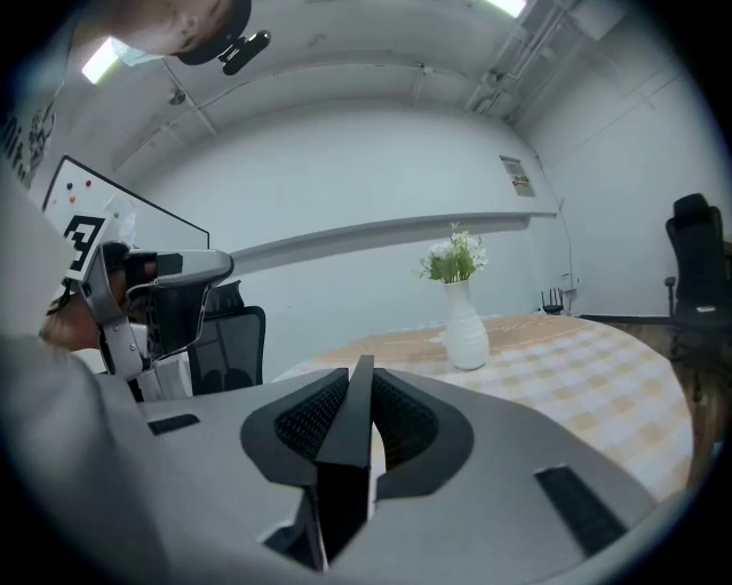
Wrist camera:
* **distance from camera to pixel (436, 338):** 0.60 metres
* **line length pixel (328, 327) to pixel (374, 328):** 0.36 metres
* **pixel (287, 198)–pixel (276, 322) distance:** 1.00 metres
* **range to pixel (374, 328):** 1.33 metres
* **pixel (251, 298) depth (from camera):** 1.29 metres
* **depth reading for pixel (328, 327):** 1.31 metres
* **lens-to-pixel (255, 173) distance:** 1.21 metres
